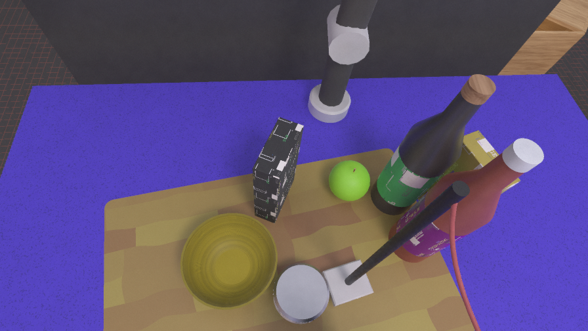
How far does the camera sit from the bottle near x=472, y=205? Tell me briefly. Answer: That's 389 mm.
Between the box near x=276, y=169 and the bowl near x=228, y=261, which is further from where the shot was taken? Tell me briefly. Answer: My answer is the bowl.
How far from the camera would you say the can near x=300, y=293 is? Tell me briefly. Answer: That's 495 mm.
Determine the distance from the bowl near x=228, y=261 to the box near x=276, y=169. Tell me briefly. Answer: About 200 mm.
